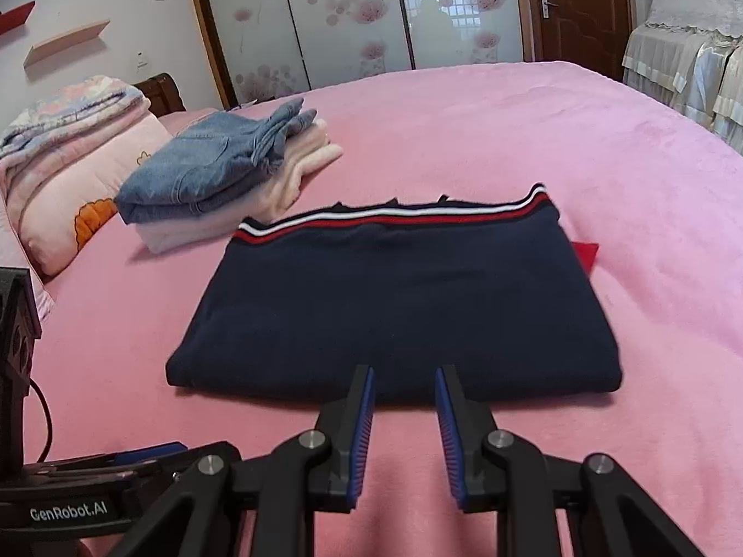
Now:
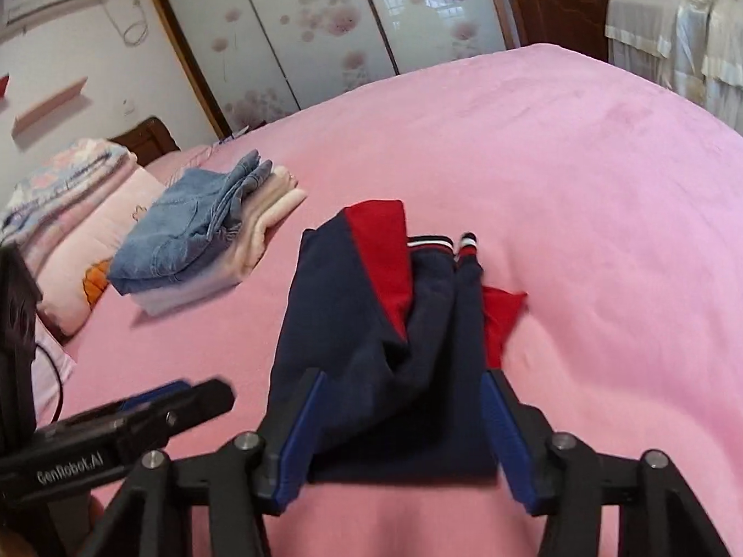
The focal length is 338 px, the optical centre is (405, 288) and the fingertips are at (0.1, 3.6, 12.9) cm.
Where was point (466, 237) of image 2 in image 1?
[537, 186]
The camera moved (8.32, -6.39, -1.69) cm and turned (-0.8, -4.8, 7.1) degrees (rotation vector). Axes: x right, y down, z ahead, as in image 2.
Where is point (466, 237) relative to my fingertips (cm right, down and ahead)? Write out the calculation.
Match in image 1: (537, 186)
Lens distortion: too large to triangulate
Depth ~ 28.5 cm
Right of the camera ~ 5.3 cm
Down from the camera ~ -4.3 cm
From the fingertips = (right, down, depth) - fingertips = (5.3, -4.3, 28.5) - (0.1, 3.6, 12.9) = (5.2, -7.9, 15.6) cm
Between the fingers? no
